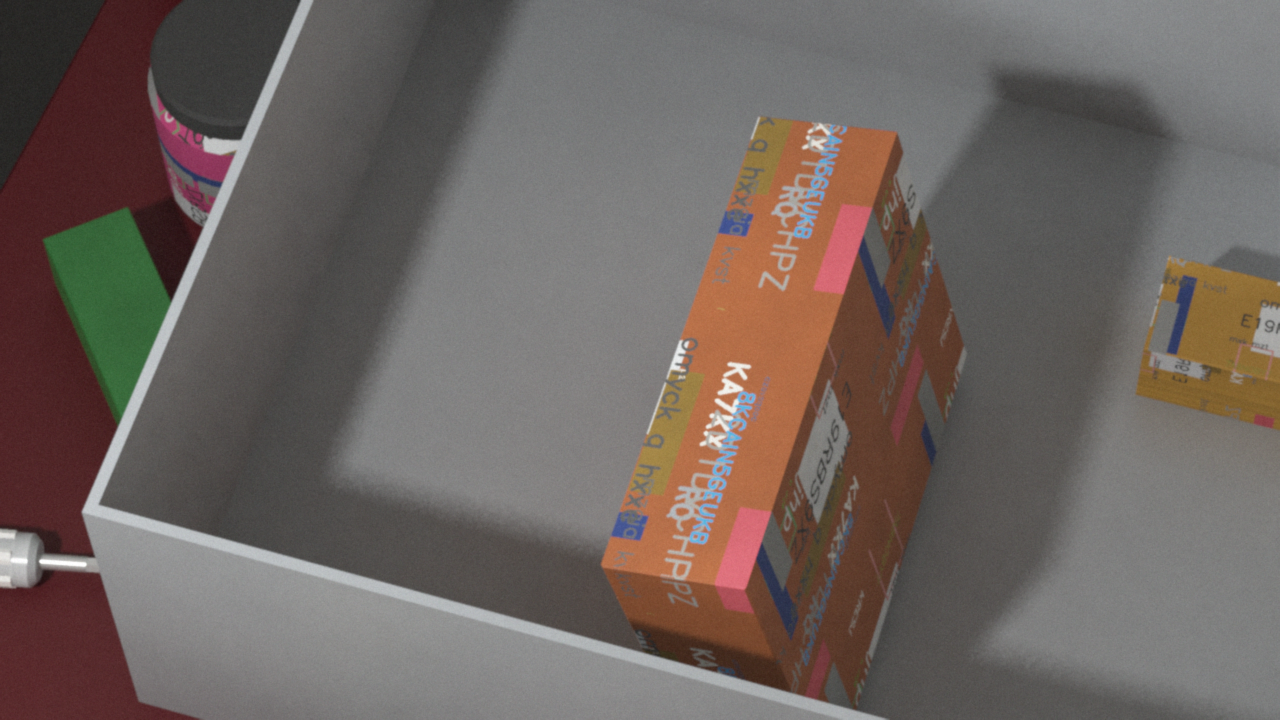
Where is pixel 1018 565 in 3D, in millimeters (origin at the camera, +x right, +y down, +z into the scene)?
(161, 87, 1694)

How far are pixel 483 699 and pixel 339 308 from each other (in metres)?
0.266

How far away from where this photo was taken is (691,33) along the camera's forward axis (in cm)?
183.5

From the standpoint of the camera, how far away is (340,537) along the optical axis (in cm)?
170.7

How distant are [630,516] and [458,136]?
1.093 feet

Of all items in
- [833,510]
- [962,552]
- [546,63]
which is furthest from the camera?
[546,63]

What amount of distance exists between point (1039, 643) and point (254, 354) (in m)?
0.354

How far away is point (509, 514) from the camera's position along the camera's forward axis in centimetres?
171.1

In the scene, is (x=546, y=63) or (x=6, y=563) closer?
(x=6, y=563)

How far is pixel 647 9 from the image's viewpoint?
6.035 feet

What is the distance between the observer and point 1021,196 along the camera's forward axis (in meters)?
1.787

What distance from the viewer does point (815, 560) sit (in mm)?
1572

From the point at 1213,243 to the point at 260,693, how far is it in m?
0.474

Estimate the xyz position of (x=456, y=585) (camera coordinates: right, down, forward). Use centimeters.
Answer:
(-7.8, 9.6, 169.5)

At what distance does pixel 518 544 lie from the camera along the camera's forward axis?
170.4 centimetres

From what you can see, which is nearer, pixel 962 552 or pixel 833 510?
pixel 833 510

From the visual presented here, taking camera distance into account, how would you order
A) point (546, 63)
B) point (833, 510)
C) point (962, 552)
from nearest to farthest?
point (833, 510)
point (962, 552)
point (546, 63)

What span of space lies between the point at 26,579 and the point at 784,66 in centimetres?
42.1

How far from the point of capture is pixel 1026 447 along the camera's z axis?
1723mm

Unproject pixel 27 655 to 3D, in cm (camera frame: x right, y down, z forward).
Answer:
(-25.9, 12.5, 168.5)

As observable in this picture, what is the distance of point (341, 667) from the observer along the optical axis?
1578 millimetres

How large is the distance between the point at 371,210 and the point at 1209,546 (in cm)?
40.3
